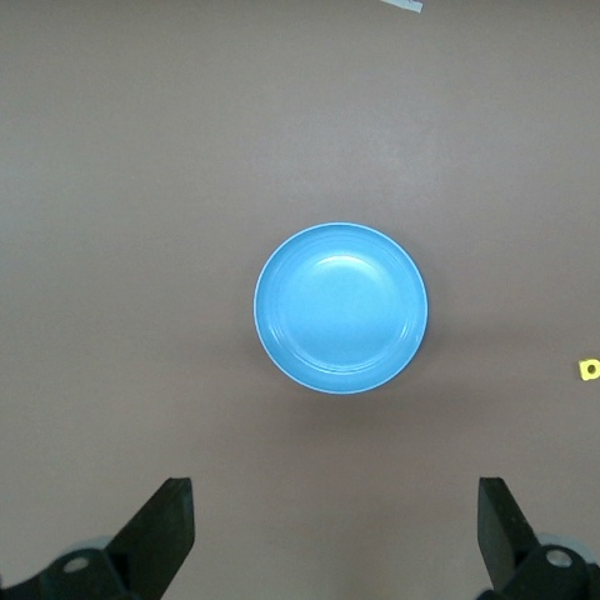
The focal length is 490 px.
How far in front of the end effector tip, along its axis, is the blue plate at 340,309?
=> 41.0 centimetres.
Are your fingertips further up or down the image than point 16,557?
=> Up.
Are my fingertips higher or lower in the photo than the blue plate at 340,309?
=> Lower.
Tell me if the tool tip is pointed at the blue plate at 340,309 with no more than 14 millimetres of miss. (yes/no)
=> No.
